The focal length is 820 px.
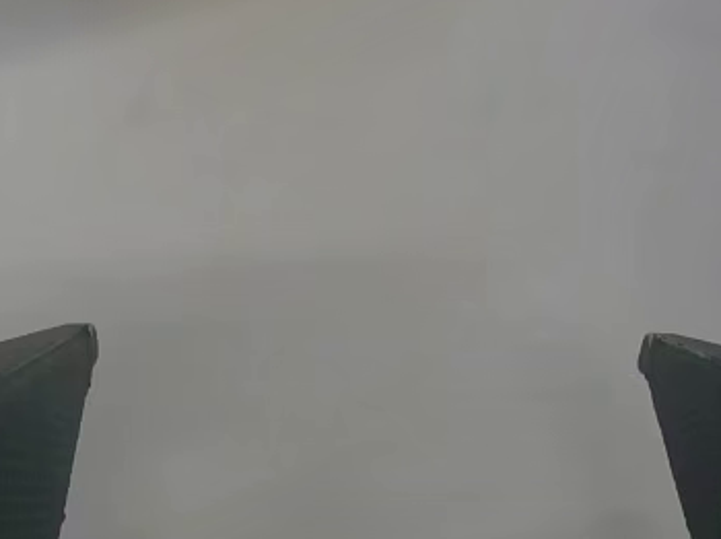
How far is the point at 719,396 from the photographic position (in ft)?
0.28

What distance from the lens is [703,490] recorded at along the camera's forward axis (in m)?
0.09

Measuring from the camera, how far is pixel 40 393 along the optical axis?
0.263ft

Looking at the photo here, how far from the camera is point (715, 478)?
0.08 m
